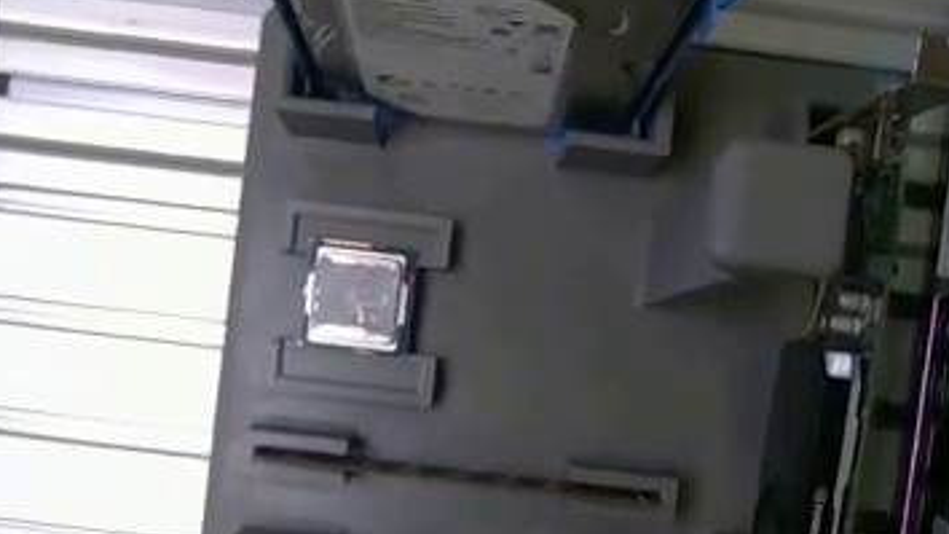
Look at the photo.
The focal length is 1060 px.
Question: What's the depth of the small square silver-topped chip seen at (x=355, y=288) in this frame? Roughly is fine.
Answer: 35 centimetres

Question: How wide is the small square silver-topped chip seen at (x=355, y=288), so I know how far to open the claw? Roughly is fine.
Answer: 3 centimetres

